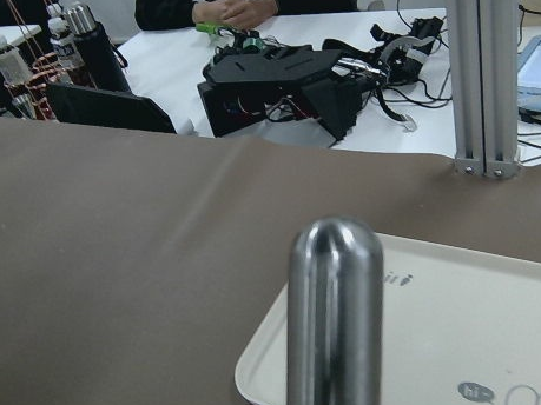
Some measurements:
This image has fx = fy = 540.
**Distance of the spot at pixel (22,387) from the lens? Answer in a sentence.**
The scene depth at the spot at pixel (22,387) is 579 millimeters.

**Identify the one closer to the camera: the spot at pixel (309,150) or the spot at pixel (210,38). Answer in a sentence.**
Looking at the spot at pixel (309,150) and the spot at pixel (210,38), what sits nearer the lens is the spot at pixel (309,150).

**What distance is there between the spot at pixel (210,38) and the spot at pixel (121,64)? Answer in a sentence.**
The straight-line distance between the spot at pixel (210,38) and the spot at pixel (121,64) is 286 millimeters.

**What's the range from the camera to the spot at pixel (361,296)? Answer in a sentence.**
From where the picture was taken, the spot at pixel (361,296) is about 99 millimeters away.

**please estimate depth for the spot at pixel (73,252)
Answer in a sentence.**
The picture puts the spot at pixel (73,252) at a depth of 736 millimeters.

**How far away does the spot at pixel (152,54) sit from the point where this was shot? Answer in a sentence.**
The spot at pixel (152,54) has a depth from the camera of 1515 millimeters.

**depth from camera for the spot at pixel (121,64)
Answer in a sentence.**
The spot at pixel (121,64) appears at a camera distance of 1317 millimeters.

